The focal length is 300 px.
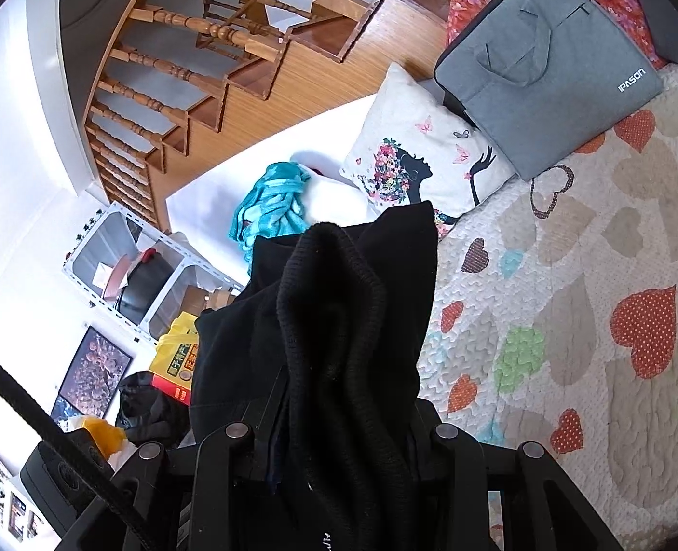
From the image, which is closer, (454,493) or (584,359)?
(454,493)

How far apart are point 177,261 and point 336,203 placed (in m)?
0.715

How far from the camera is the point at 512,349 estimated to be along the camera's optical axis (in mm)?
344

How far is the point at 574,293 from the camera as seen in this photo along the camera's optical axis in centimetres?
28.1

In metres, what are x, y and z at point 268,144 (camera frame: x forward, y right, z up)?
(1.010, -0.260, 0.491)

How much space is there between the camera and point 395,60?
23.76 inches

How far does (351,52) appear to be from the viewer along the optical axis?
625 mm

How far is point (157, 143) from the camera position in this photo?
1.240 m

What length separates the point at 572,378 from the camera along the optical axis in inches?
9.12

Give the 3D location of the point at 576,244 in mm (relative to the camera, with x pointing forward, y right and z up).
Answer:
(303, 319, 49)

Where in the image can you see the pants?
(342,330)

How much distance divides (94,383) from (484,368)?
2.731 meters

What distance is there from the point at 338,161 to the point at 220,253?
4.119 feet

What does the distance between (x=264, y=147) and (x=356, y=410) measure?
44.51 inches

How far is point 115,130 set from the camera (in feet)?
4.891

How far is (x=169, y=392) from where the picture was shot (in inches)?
25.79

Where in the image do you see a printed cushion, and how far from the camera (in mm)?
(419, 157), 584 mm

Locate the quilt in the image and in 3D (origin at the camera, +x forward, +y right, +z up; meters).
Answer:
(583, 301), at (0.263, 0.290, -0.025)

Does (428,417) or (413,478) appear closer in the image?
(413,478)

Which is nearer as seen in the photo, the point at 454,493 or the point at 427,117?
the point at 454,493
